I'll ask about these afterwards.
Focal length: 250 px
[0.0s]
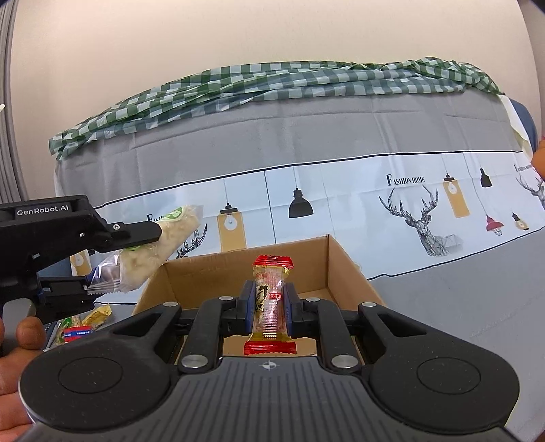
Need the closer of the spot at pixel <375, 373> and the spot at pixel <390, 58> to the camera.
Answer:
the spot at pixel <375, 373>
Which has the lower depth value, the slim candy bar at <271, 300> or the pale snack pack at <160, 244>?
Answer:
the slim candy bar
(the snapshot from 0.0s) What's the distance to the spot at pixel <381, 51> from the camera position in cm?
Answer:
66.6cm
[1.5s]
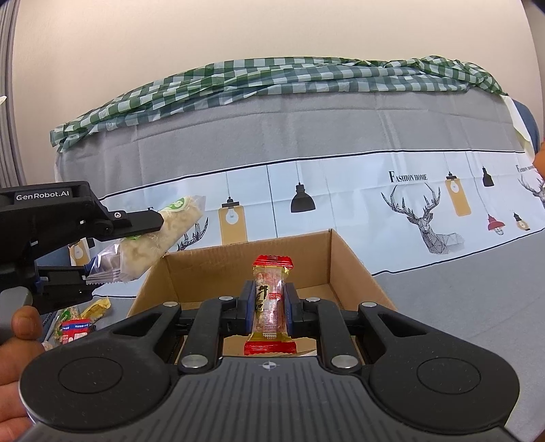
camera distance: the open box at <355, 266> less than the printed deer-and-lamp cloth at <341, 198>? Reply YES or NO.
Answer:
YES
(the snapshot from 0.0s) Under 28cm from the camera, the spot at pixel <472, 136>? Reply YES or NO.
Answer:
NO
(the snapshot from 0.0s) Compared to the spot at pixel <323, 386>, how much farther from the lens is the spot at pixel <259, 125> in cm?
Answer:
53.5cm
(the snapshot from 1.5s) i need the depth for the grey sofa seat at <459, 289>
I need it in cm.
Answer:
37.5cm
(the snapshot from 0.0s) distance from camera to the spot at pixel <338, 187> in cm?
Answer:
59.3cm
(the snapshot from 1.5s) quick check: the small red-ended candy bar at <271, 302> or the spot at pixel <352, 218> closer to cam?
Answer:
the small red-ended candy bar at <271, 302>
